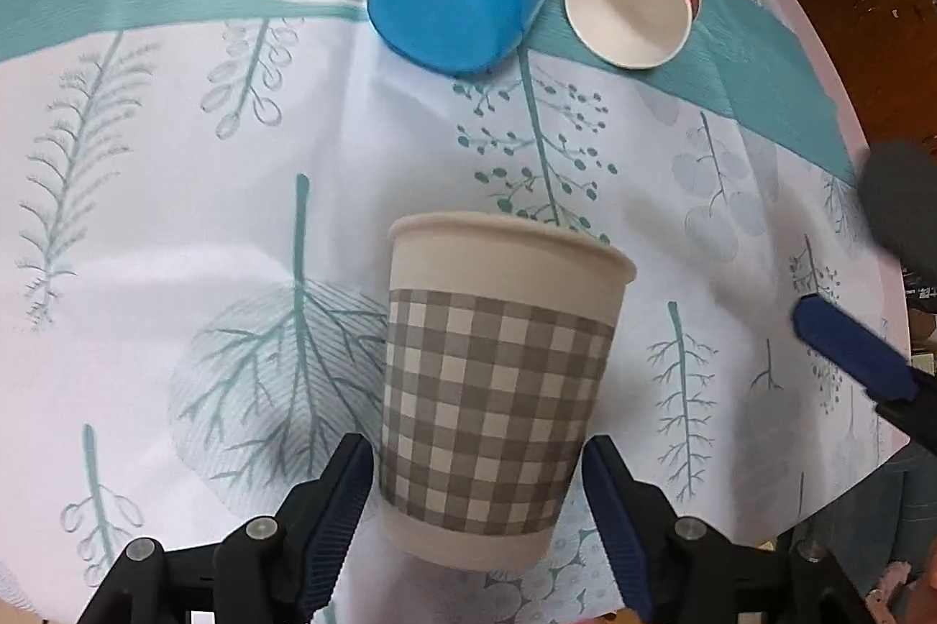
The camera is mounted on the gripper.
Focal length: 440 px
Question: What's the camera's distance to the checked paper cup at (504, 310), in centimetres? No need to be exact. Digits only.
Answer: 10

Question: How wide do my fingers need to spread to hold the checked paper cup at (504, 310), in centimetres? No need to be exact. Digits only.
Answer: 5

